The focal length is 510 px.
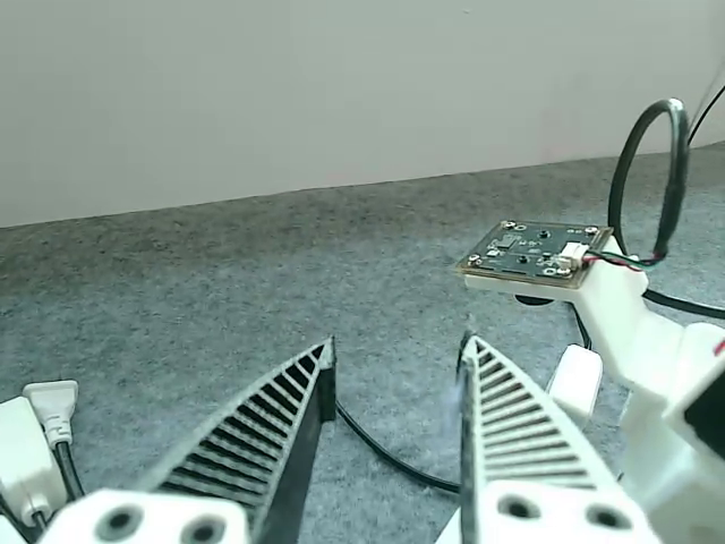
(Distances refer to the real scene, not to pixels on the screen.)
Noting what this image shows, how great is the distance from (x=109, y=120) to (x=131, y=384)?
22.5cm

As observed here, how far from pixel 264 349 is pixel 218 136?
8.49 inches

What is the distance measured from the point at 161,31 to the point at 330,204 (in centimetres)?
18.6

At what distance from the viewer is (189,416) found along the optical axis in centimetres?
26.2

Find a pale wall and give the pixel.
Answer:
[340, 91]

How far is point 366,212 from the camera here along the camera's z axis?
456 millimetres

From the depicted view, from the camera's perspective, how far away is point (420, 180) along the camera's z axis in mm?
515

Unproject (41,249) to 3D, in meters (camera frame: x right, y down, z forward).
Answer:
(-0.238, -0.018, 0.380)

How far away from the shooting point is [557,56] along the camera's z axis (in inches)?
19.89

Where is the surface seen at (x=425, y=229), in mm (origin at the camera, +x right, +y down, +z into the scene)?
(54, -39, 437)

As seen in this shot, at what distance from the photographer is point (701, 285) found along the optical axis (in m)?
0.388

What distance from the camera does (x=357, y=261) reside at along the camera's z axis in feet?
1.280

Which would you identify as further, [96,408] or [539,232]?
[96,408]

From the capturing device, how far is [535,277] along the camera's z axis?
15.7 centimetres

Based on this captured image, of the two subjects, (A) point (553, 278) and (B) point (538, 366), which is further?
(B) point (538, 366)

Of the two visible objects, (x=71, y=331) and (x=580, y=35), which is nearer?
(x=71, y=331)

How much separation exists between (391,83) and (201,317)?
27.4 centimetres

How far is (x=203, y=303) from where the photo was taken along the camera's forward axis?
0.338 m
